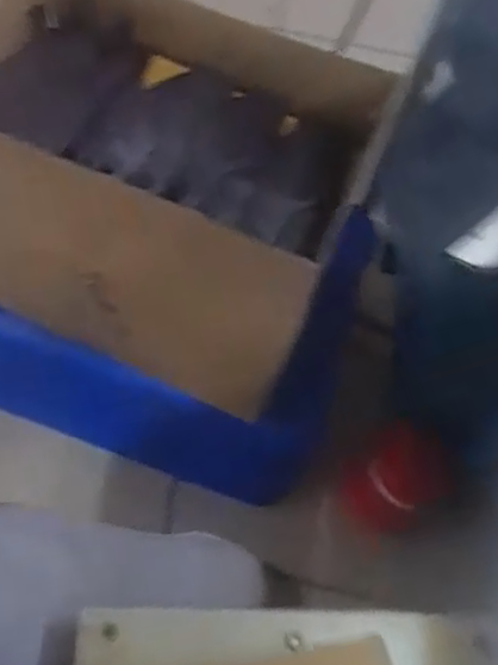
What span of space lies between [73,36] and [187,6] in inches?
5.69

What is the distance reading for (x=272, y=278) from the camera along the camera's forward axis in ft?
2.394

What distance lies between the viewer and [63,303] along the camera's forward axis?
36.93 inches

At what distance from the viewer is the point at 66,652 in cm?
56.6

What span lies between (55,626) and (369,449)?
0.710m

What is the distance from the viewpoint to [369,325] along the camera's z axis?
127.2cm

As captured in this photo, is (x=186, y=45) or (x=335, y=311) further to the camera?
(x=335, y=311)

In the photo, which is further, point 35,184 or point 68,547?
point 35,184

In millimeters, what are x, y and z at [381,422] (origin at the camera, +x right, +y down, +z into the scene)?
(200, 133, 1226)

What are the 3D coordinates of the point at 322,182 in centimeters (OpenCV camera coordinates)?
(8.0, -16.5, 84.3)

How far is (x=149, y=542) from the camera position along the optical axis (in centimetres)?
69.9

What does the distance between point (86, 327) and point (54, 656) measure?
465 millimetres

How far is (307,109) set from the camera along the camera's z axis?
893 mm

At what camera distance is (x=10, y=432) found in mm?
1658

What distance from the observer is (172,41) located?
89.1 cm

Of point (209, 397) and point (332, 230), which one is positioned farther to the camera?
point (209, 397)

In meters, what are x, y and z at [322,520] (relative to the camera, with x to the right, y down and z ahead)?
(0.108, 0.279, 1.227)

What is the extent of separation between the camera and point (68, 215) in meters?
0.787

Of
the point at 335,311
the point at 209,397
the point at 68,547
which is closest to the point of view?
the point at 68,547

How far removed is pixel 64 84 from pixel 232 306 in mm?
327

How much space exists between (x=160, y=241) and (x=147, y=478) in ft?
3.466

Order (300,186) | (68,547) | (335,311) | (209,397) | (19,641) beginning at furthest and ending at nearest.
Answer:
(335,311) > (209,397) > (300,186) > (68,547) > (19,641)

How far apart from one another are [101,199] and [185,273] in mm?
115
